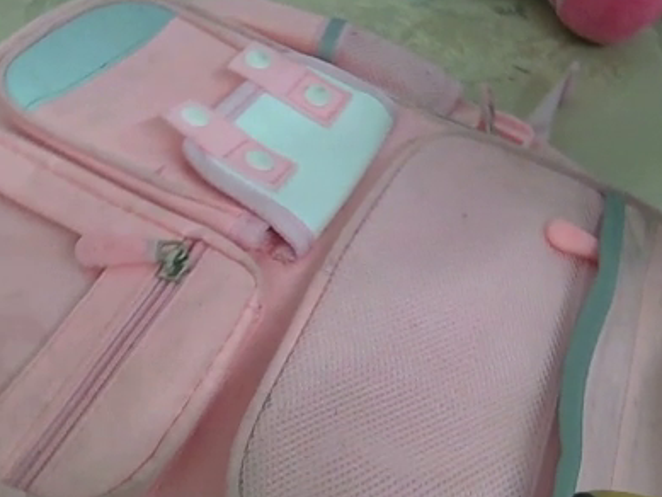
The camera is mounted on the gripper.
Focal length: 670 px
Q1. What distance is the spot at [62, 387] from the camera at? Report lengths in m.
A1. Approximately 0.200 m.

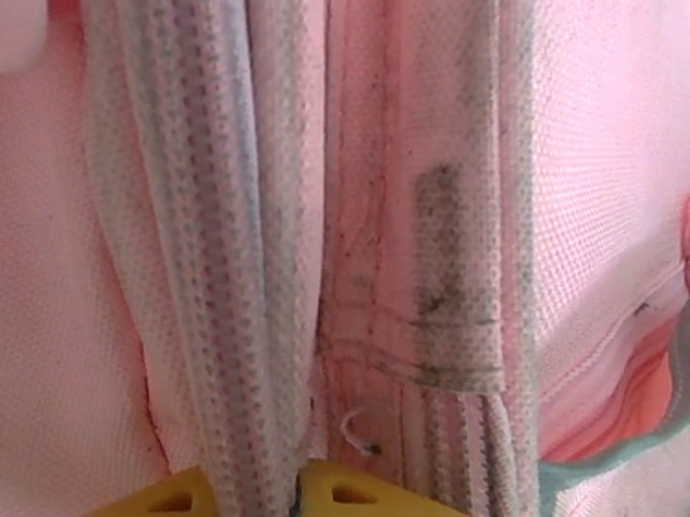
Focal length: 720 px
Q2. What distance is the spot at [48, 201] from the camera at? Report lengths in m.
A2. Approximately 0.087 m.

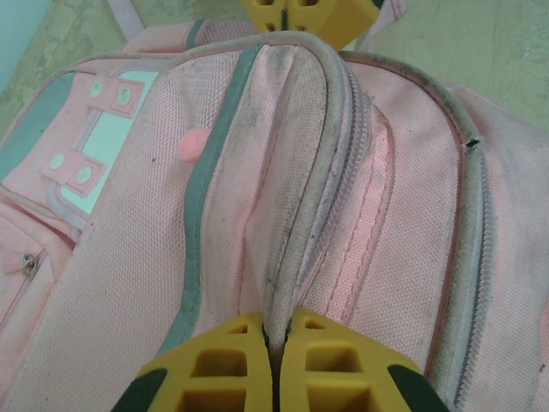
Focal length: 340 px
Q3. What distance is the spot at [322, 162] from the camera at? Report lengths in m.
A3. Approximately 0.093 m.

